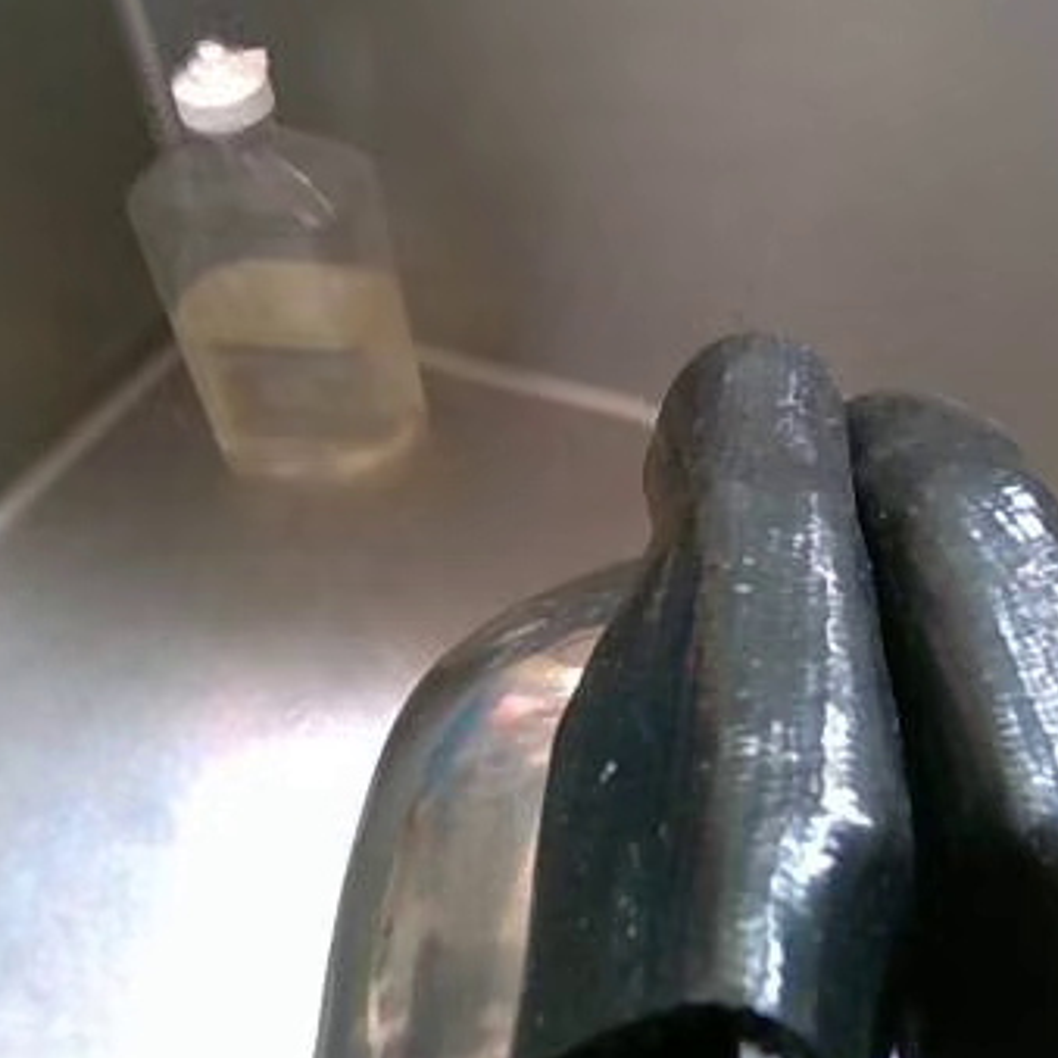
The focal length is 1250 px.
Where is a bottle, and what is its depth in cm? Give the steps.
Location: (257, 220)
Opposite edges: (165, 302), (385, 222)
Size in pixels = √((385 − 165)² + (302 − 222)²) = 234 px
Actual size ≈ 8.0 cm
Depth = focal length × actual size / size in pixels = 1250 × 8.0 / 234 = 42.7 cm
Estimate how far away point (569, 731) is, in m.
0.062
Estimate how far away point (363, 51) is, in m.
0.424
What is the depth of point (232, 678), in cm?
40.1
